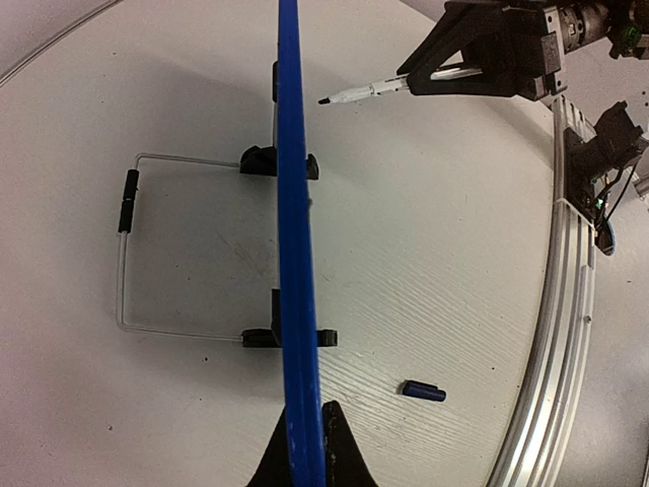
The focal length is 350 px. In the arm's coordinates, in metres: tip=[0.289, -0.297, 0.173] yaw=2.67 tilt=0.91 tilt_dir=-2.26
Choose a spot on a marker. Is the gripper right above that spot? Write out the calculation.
Marker: at (453, 71)
Spot straight below the gripper: (257, 396)
Error right in the image ~ 0.097 m
Error up in the image ~ 0.197 m
Image right, in the arm's axes = (cos(yaw), sin(yaw)) = (cos(2.67), sin(2.67)) = (-0.891, 0.454)
Image up, in the arm's axes = (-sin(yaw), cos(yaw)) = (-0.454, -0.891)
Move = error right * image right + error up * image up = 0.097 * (-0.891, 0.454) + 0.197 * (-0.454, -0.891) = (-0.176, -0.131) m
Goal = tip + move = (0.289, -0.297) + (-0.176, -0.131) = (0.113, -0.428) m
Distance to move = sqrt((-0.176)**2 + (-0.131)**2) = 0.219 m
Lined up (within 0.02 m)? 0.219 >= 0.02, so no
